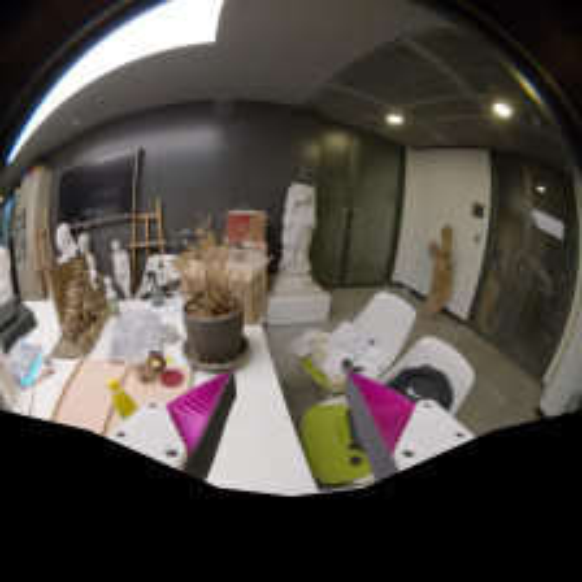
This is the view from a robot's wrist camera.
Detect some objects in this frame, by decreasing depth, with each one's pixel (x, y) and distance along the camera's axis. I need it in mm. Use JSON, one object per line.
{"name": "wooden statue", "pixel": [440, 289], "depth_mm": 2808}
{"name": "white statue", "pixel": [300, 198], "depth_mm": 2288}
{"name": "wooden easel", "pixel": [146, 245], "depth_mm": 2287}
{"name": "white statue", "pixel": [120, 261], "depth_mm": 2067}
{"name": "white chair", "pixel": [388, 318], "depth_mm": 1323}
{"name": "white chair", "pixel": [432, 352], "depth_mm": 868}
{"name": "black bag", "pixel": [424, 383], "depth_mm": 781}
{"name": "green chair", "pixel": [328, 448], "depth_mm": 770}
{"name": "potted dried plant", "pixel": [214, 313], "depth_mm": 759}
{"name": "yellow bottle", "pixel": [123, 404], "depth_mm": 354}

